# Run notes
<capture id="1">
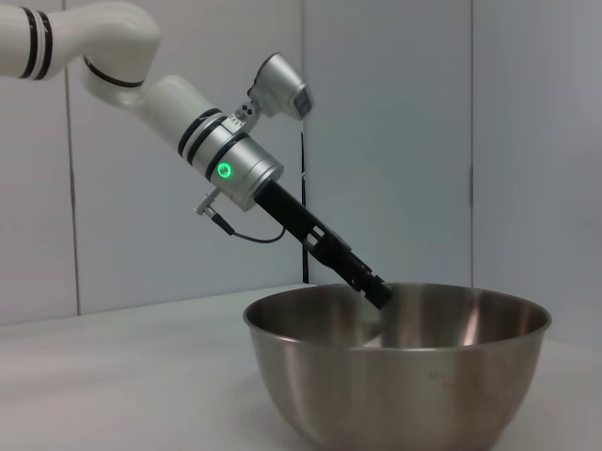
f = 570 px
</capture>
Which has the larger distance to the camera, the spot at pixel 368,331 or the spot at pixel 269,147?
The spot at pixel 269,147

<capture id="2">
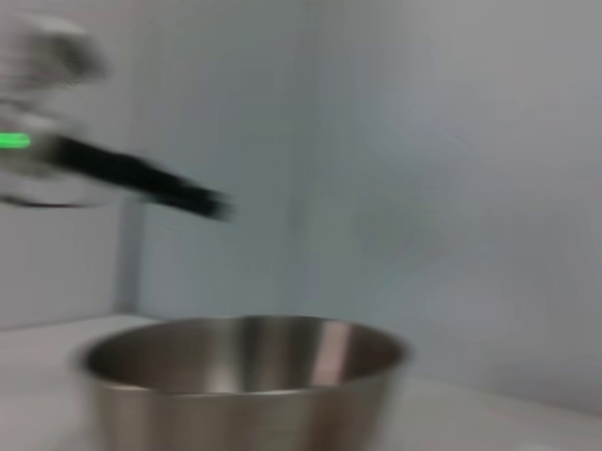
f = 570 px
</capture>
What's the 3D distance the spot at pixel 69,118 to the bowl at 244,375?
0.592 m

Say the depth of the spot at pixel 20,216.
0.843 m

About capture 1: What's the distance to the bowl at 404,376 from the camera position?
0.326 m

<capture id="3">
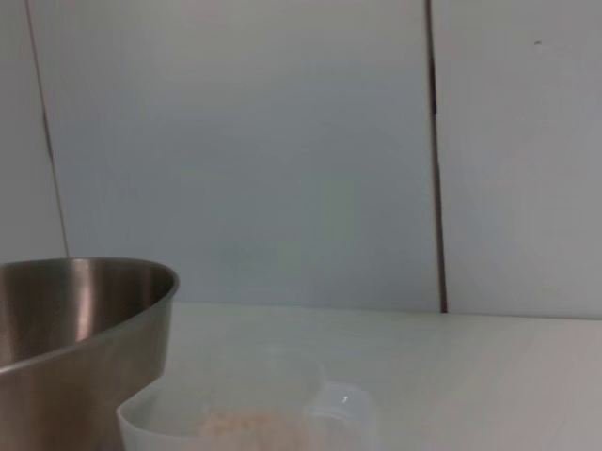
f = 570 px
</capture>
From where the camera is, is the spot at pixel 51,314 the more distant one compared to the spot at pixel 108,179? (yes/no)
No

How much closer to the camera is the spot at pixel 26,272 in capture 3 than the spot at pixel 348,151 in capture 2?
0.344 m

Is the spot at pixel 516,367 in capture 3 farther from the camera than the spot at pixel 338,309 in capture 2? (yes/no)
No

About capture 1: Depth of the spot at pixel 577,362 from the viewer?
0.577 m

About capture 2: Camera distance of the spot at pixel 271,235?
0.799 m

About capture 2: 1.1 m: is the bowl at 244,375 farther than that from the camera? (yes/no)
No

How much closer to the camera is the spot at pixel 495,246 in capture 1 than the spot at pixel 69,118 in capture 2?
0.177 m

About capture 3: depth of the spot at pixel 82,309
0.365 m

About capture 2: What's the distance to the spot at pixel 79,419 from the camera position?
0.496 m

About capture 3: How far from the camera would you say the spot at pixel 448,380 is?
0.364 m

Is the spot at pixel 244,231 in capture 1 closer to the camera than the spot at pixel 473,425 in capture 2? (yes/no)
No

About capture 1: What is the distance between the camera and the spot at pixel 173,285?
0.916 m

